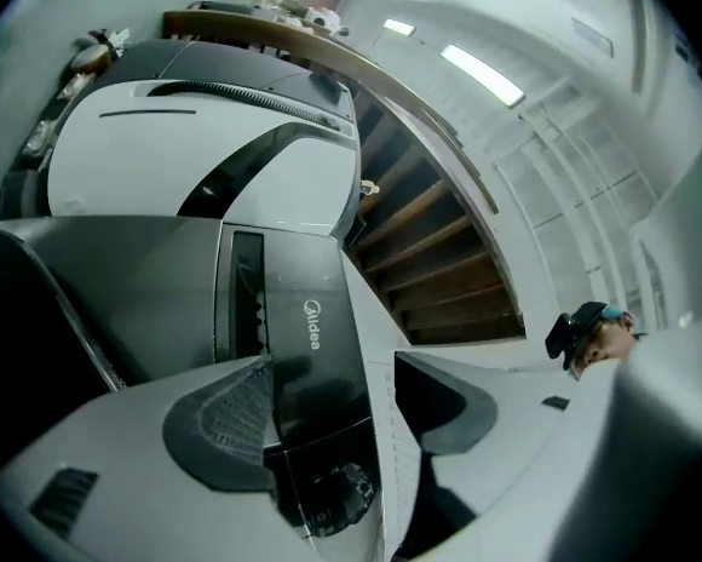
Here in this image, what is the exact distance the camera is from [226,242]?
0.140 m

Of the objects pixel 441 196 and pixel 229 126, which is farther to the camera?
pixel 441 196

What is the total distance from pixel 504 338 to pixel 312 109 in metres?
1.875

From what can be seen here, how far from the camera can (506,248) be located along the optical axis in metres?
1.152

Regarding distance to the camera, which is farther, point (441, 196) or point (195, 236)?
point (441, 196)

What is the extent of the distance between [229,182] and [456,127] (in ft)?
7.523

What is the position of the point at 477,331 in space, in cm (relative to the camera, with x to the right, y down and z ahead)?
(115.0, 46.8, 148.5)

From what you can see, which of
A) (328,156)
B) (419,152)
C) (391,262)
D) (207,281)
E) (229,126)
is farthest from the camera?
(391,262)

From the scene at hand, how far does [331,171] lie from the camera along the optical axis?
41.8 centimetres

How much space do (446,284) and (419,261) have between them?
0.303 m

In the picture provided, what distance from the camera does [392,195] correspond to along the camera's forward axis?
53.40 inches

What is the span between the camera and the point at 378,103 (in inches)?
34.80

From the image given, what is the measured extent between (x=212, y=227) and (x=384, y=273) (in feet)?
6.042

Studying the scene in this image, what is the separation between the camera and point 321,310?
0.172 meters

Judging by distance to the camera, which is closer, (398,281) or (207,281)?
(207,281)

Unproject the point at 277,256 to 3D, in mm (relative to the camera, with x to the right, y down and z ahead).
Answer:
(-70, -23, 165)

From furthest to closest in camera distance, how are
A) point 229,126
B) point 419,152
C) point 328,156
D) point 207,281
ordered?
point 419,152
point 328,156
point 229,126
point 207,281

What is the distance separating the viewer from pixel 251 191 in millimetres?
322

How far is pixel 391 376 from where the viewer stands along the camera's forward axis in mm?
2554

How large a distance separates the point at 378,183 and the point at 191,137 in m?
1.253

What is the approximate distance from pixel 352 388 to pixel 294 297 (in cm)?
10.1

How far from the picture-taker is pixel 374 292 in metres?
2.005

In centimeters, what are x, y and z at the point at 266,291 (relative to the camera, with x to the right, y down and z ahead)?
(-7.2, 0.9, 14.7)
